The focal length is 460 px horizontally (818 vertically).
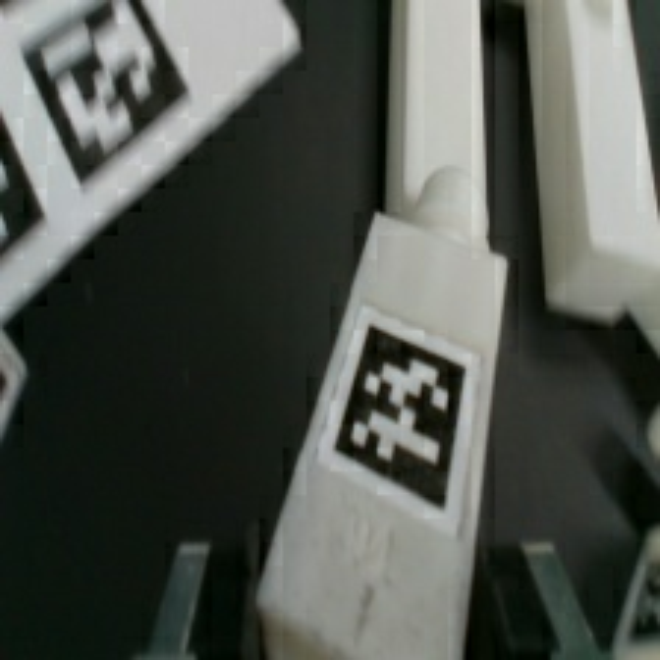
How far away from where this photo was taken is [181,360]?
16.6cm

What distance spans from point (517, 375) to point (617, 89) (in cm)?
7.8

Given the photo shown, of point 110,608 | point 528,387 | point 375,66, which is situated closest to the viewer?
point 110,608

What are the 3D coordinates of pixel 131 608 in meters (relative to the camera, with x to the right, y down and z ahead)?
(-0.064, 0.050, 0.147)

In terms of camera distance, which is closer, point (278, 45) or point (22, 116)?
point (22, 116)

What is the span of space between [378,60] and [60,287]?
0.141 meters

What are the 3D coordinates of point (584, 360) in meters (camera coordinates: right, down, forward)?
(0.104, 0.008, 0.194)

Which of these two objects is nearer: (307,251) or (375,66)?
(307,251)

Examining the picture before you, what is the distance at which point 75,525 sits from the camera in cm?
14.9

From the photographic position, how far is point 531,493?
0.580 ft

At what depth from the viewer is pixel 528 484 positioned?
0.177m

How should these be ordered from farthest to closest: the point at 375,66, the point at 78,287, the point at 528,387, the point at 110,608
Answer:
the point at 375,66 > the point at 528,387 > the point at 78,287 > the point at 110,608

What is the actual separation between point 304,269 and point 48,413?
0.092 meters

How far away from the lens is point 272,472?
16.3cm

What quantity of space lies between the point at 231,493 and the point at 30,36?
5.24 inches

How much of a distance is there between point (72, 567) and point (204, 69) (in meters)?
0.118

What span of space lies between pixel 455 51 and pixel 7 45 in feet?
0.579

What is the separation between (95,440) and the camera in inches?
6.14

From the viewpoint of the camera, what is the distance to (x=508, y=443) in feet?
0.590

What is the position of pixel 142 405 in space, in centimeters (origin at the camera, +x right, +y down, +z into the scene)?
(-6.6, 1.6, 16.1)

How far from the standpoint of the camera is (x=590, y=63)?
19.3cm

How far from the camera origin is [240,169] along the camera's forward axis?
0.617 feet
